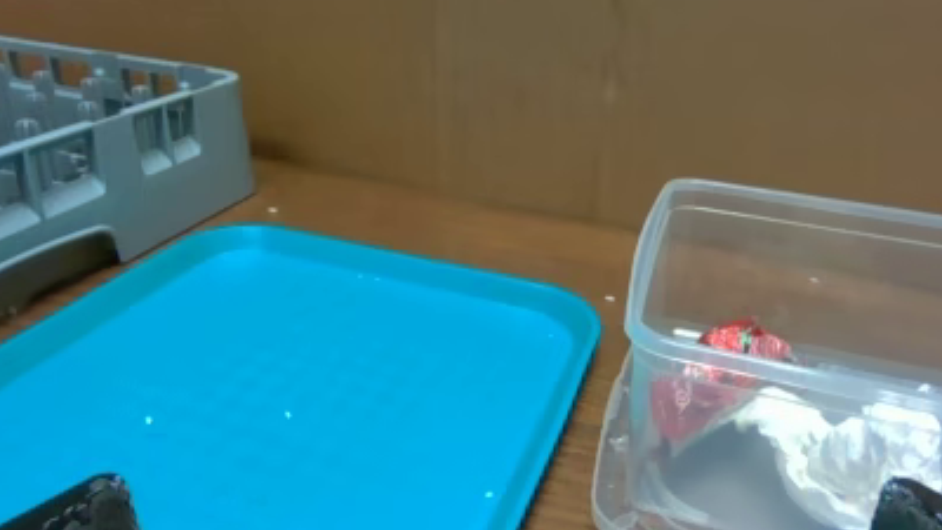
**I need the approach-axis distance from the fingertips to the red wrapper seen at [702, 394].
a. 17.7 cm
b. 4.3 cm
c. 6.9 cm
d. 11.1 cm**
a

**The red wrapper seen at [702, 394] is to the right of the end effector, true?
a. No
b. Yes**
b

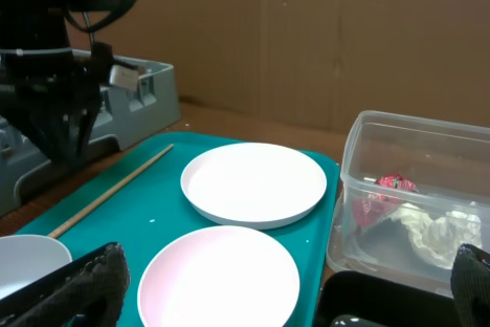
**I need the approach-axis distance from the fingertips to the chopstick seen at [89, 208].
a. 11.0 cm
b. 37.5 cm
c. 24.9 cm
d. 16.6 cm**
c

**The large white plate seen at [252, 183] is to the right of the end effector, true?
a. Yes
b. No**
b

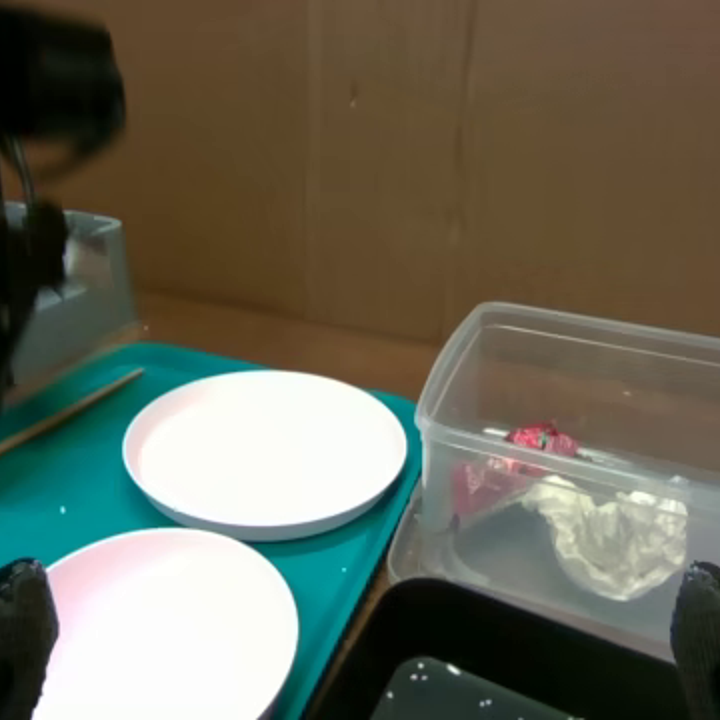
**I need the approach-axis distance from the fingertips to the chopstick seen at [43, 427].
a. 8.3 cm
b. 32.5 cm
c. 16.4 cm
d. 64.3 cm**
b

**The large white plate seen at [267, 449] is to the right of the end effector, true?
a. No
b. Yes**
a

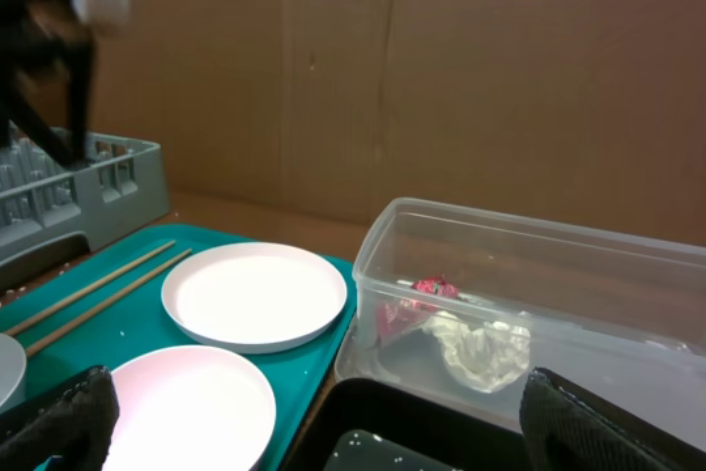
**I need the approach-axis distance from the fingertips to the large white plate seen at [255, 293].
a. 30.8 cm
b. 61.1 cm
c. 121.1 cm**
a

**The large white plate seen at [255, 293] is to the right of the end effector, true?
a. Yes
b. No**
b

